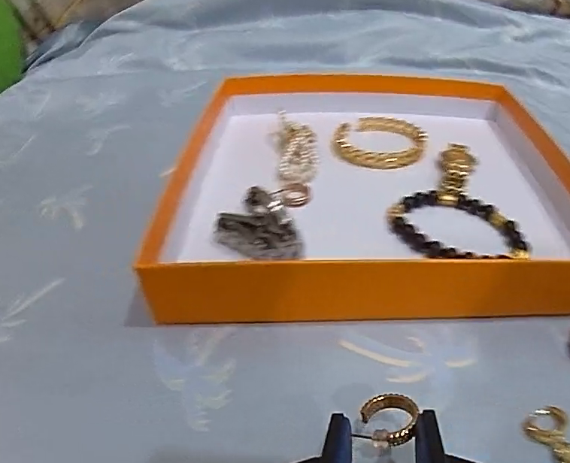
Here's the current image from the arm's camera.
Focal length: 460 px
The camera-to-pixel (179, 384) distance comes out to 6.3 inches.
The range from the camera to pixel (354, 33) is 17.2 inches.
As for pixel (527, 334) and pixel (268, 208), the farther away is pixel (268, 208).
